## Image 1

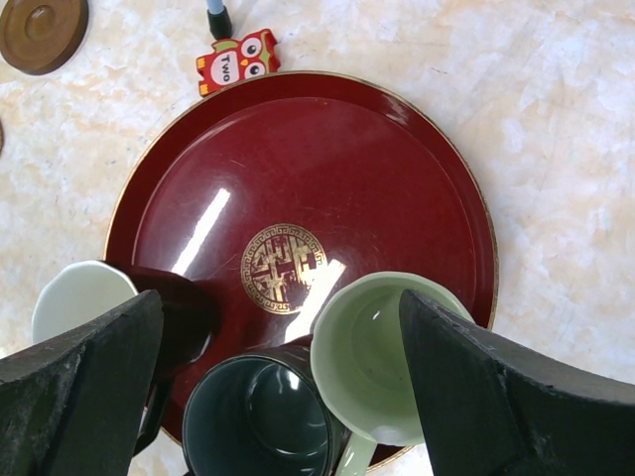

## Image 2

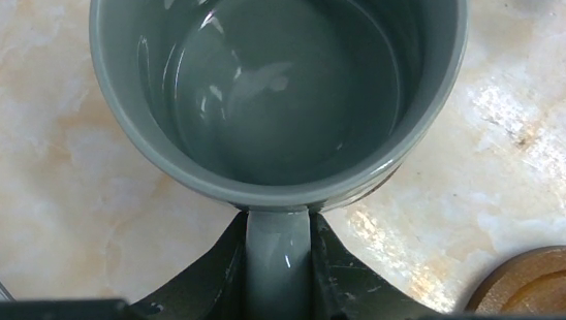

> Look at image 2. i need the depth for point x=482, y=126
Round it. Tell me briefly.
It's roughly 0.22 meters from the lens.
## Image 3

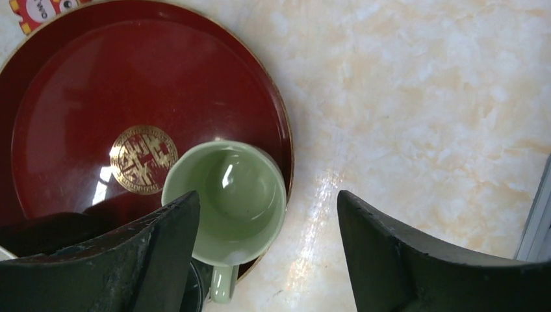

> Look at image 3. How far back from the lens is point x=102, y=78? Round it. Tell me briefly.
That's 0.28 meters.
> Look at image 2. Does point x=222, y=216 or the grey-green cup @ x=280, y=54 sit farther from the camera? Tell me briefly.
Probably point x=222, y=216.
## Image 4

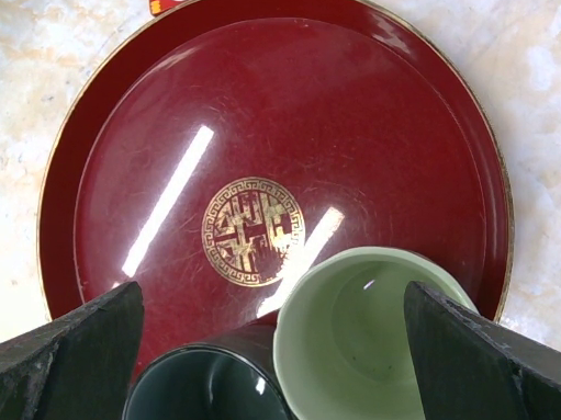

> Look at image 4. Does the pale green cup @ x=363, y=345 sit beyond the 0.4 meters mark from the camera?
No
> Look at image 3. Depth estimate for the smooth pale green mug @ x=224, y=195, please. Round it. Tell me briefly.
It's about 0.28 meters away.
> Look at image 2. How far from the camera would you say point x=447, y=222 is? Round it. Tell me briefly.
Its depth is about 0.22 meters.
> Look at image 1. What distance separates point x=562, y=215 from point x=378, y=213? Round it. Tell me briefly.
About 0.12 meters apart.
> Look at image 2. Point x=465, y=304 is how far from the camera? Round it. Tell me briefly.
0.21 meters, roughly.
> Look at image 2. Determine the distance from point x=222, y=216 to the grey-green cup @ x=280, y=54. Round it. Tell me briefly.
The distance is about 0.10 meters.
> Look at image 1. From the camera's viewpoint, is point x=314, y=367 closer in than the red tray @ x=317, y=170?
Yes
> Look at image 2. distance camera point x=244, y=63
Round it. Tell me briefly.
It's about 0.15 meters away.
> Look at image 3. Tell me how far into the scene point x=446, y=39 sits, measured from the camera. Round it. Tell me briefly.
0.28 meters from the camera.
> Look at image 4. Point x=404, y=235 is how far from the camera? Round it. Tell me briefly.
Close to 0.28 meters.
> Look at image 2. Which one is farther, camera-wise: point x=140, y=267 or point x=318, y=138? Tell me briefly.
Probably point x=140, y=267.
